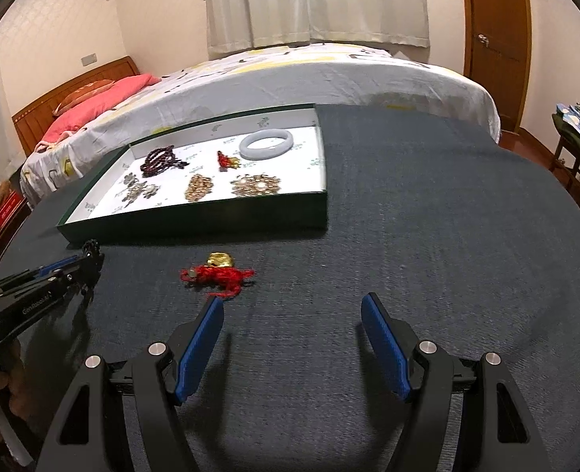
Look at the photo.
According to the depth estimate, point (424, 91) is 39 centimeters from the camera.
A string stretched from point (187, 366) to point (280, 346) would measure 7 centimeters.
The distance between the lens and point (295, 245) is 18 centimeters.
